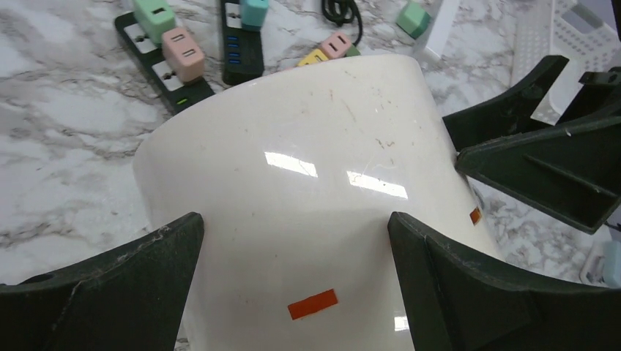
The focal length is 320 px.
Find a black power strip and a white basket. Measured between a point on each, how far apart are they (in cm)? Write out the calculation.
Black power strip: pixel (242, 47), depth ≈ 38.6 cm
White basket: pixel (589, 49), depth ≈ 68.9 cm
Offset in the image plane ≈ 70.4 cm
Depth offset = 68.9 - 38.6 = 30.3 cm
Total distance = √(offset in the image plane² + depth offset²) = √(70.4² + 30.3²) = 76.6 cm
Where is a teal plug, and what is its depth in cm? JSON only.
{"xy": [414, 18], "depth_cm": 51.9}
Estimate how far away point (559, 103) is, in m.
0.669
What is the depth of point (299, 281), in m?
0.145
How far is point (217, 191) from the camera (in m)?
0.151
